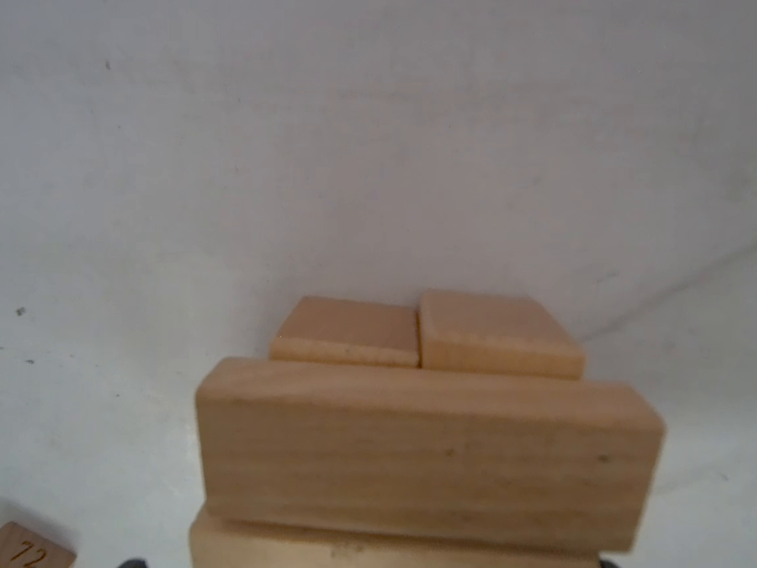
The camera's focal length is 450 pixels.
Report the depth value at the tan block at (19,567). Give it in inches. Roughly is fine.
It's roughly 5 in from the lens.
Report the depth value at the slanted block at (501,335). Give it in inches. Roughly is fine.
It's roughly 3 in from the lens.
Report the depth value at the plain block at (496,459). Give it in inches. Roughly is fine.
It's roughly 3 in from the lens.
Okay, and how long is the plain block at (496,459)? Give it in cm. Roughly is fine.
I'd say 7 cm.
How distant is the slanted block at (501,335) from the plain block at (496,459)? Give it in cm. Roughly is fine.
It comes to 2 cm.
